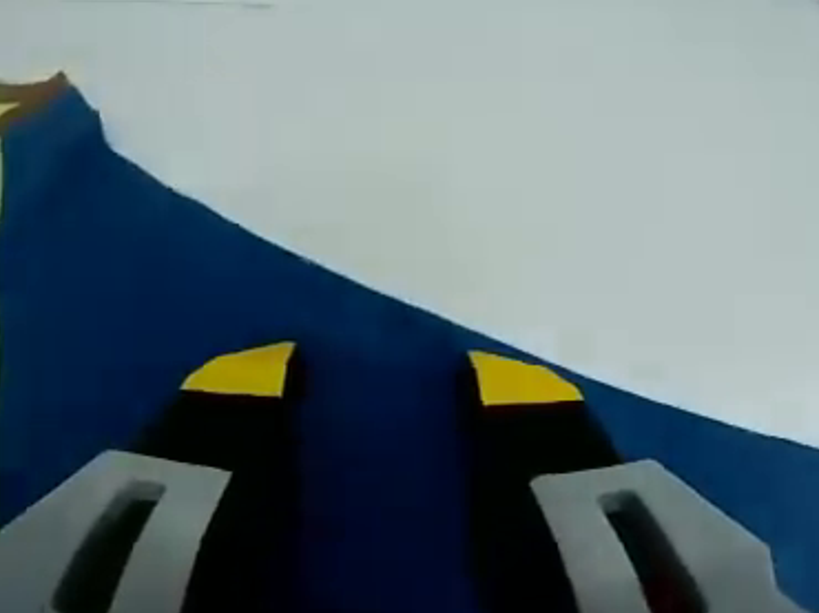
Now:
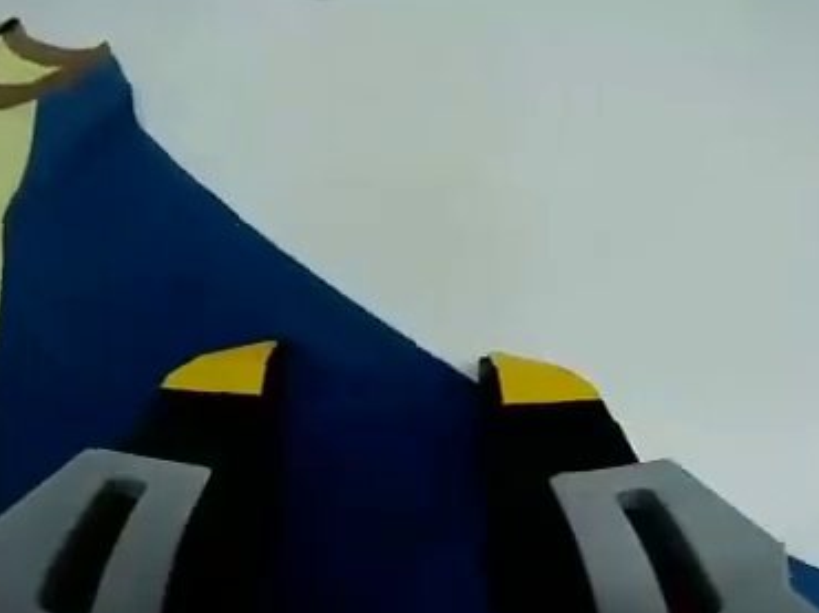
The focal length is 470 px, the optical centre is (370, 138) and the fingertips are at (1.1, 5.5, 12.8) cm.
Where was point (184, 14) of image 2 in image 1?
[136, 38]
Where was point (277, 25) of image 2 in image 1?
[231, 38]
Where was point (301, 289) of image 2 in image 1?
[309, 286]
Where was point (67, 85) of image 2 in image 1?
[28, 119]
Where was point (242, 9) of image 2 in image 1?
[193, 27]
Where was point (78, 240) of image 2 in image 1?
[69, 269]
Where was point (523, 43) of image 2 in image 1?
[470, 30]
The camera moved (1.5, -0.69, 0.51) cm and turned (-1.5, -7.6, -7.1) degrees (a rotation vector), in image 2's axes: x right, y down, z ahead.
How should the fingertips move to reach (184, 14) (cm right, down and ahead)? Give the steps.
Same point in image 1: (136, 38)
Lens distortion: too large to triangulate
Depth ≈ 26.4 cm
Right of the camera ≈ -11.4 cm
Down from the camera ≈ -7.6 cm
From the fingertips = (right, down, depth) - fingertips = (-11.4, -7.6, 26.4) - (1.1, 5.5, 12.8) = (-12.5, -13.1, 13.6) cm
Would the fingertips close on that exact spot? no
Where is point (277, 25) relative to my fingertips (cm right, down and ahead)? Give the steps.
Same point in image 1: (231, 38)
Lens distortion: too large to triangulate
Depth ≈ 25.3 cm
Right of the camera ≈ -5.2 cm
Down from the camera ≈ -6.3 cm
From the fingertips = (right, down, depth) - fingertips = (-5.2, -6.3, 25.3) - (1.1, 5.5, 12.8) = (-6.3, -11.8, 12.5) cm
Would the fingertips close on that exact spot? no
